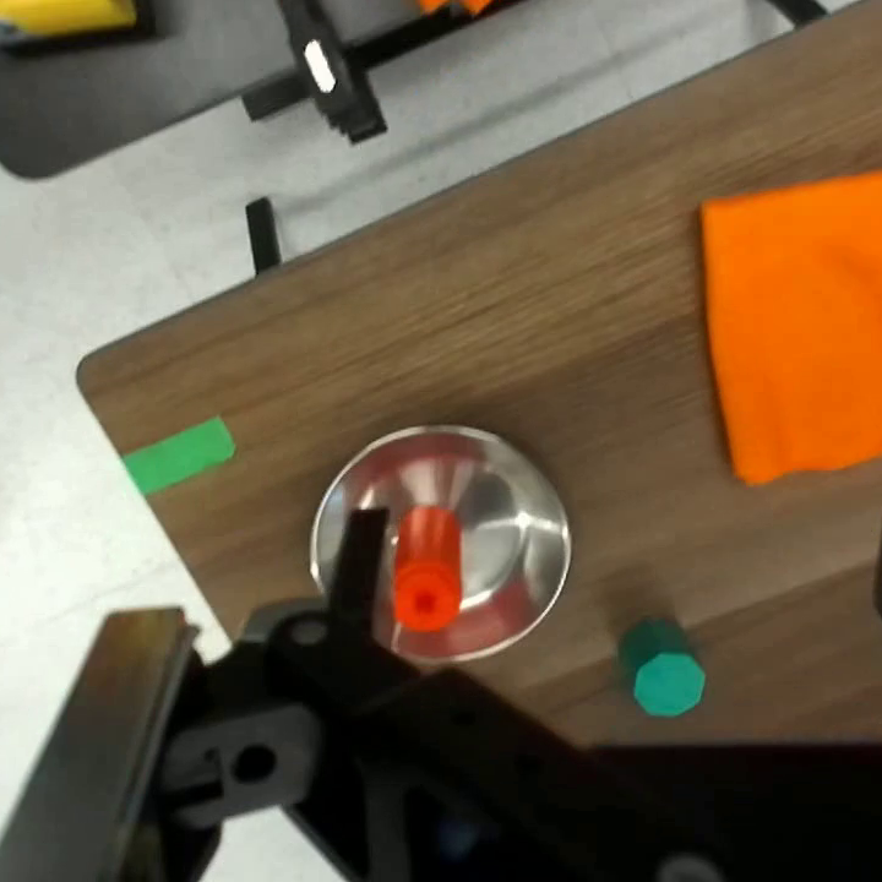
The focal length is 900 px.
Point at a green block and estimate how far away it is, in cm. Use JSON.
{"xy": [660, 665], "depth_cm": 48.6}
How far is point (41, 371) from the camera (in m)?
1.182
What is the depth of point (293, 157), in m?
1.082
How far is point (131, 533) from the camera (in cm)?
125.0
